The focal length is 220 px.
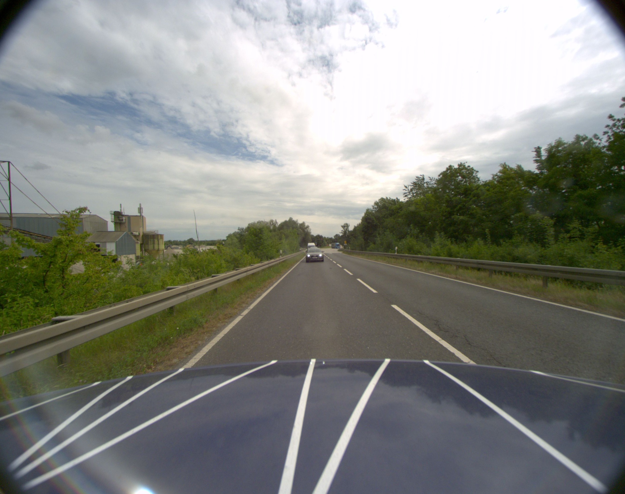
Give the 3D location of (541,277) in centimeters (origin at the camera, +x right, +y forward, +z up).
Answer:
(644, 622, -81)

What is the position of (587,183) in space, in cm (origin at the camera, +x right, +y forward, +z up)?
(1634, 1309, 393)

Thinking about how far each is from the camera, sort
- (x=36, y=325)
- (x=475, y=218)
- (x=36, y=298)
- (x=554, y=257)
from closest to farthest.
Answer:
(x=36, y=325) < (x=36, y=298) < (x=554, y=257) < (x=475, y=218)

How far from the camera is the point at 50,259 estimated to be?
3.78 m

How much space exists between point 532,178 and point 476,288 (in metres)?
16.8

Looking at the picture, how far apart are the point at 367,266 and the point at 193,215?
12.4 m

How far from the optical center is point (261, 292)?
804 cm

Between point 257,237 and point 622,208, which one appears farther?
point 257,237

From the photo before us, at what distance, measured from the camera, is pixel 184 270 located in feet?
31.9

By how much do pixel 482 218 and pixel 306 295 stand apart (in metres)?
18.9

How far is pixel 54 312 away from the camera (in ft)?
13.3

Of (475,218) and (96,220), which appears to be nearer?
(475,218)

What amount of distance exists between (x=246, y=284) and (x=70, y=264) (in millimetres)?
5097

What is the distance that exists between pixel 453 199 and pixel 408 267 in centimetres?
1440

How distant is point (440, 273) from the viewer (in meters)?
10.6

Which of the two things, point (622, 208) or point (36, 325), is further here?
point (622, 208)

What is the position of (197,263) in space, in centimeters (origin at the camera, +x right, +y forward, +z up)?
(-542, 1024, -66)

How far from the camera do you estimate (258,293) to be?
25.3 ft

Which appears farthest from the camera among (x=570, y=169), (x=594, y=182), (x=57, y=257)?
(x=570, y=169)

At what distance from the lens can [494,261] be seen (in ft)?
36.3

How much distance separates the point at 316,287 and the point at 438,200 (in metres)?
23.3

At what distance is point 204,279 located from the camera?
953 centimetres

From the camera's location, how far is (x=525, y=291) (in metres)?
6.57
